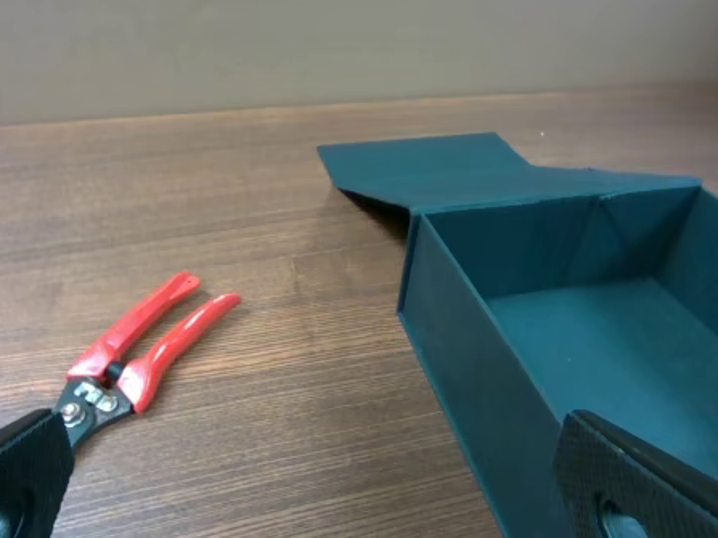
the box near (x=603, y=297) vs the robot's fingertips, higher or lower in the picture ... Higher
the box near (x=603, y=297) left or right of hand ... Right
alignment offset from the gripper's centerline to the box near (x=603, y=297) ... Right 198 mm and down 115 mm
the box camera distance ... 359 mm
